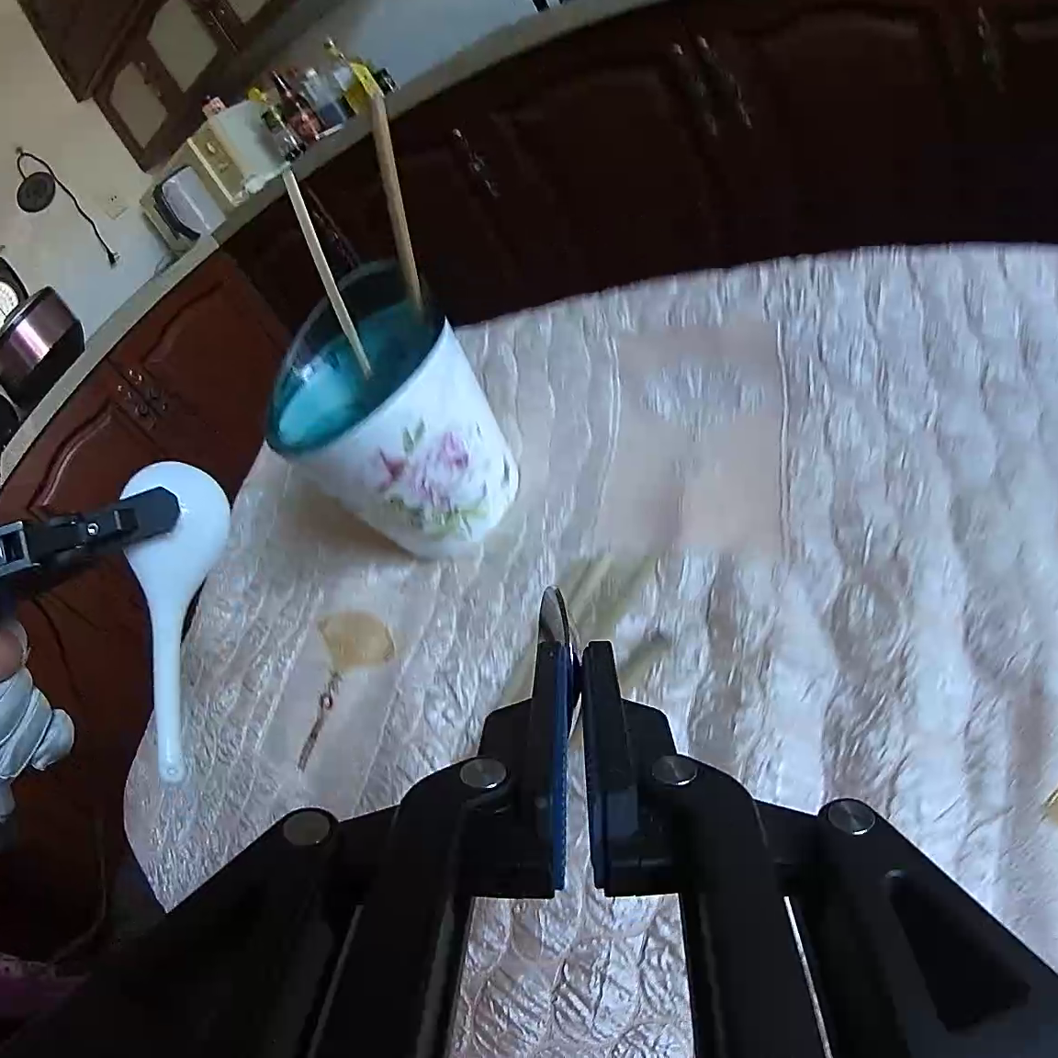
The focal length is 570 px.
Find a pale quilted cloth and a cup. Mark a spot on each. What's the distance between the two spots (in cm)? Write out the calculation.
Pale quilted cloth: at (960, 512), depth ≈ 20.1 cm
Cup: at (409, 446), depth ≈ 26.8 cm
Difference across the image ≈ 24.8 cm
Depth difference = 26.8 − 20.1 = 6.7 cm
Total distance = √(difference across the image² + depth difference²) = √(24.8² + 6.7²) = 25.7 cm
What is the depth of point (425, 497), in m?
0.29
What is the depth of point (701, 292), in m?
0.30
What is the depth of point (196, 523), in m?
0.20
